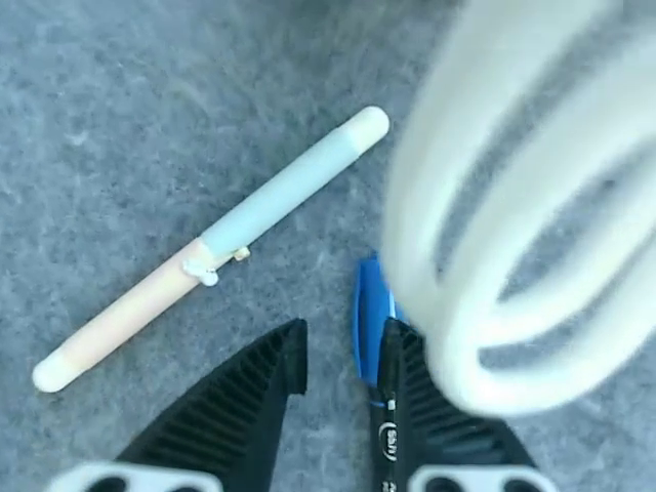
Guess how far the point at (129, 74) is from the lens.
It's 16.5 cm away.
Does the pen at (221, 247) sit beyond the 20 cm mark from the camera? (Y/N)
N
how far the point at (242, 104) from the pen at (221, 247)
About 5.2 cm apart.
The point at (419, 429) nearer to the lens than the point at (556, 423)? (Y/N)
Y
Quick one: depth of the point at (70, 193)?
About 16.3 cm.
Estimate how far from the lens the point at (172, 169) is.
I'd say 16.0 cm.
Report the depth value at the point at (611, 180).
Its depth is about 14.8 cm.
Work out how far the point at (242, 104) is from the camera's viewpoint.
Around 16.1 cm.
